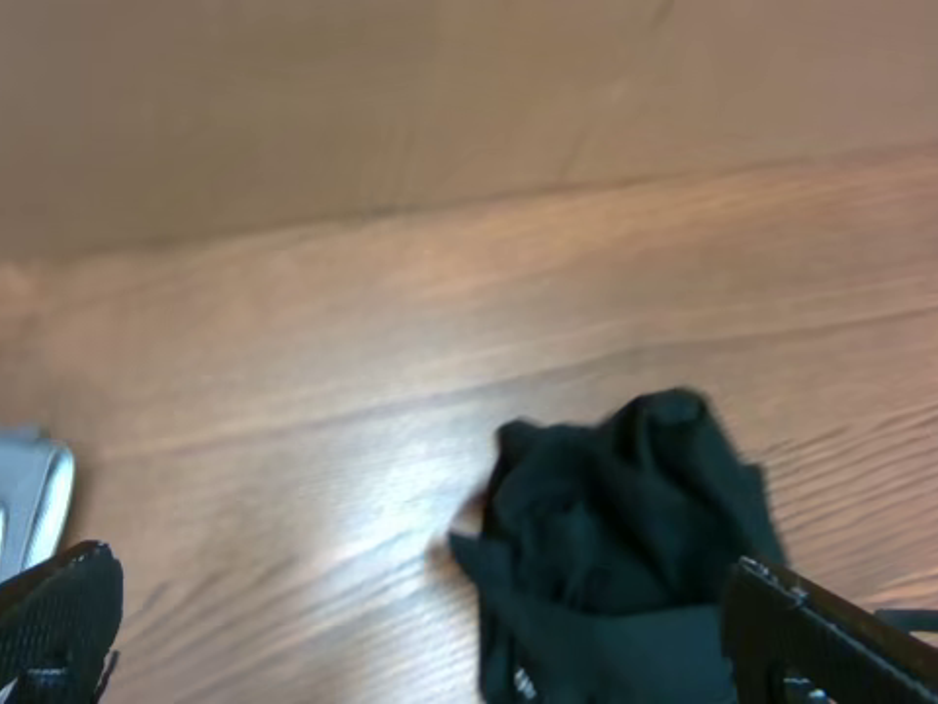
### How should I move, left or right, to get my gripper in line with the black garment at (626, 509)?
Right.

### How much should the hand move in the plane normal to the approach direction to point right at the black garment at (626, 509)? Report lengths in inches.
Right: 5.1 in, down: 7.8 in.

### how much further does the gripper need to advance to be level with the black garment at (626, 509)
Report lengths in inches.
9.9 in.

